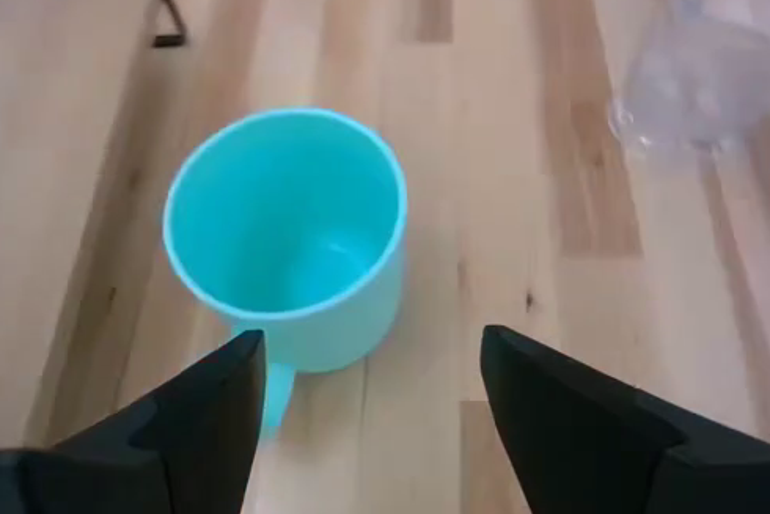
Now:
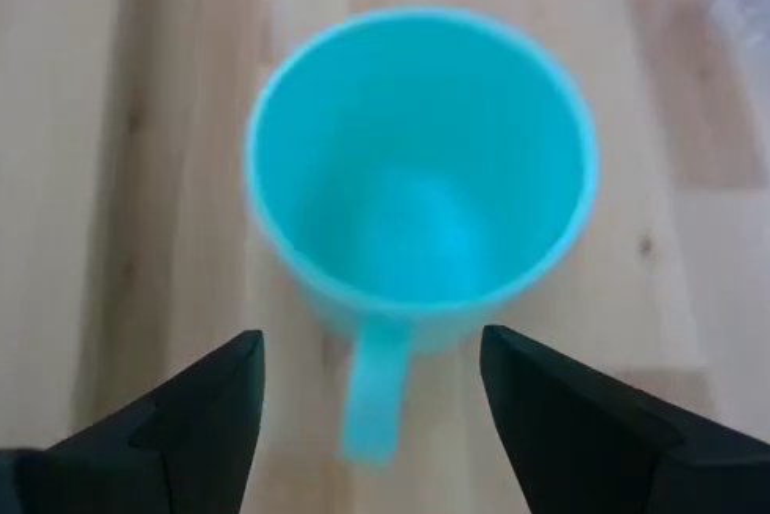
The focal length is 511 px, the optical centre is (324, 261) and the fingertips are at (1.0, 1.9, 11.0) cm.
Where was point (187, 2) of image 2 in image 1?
[186, 92]
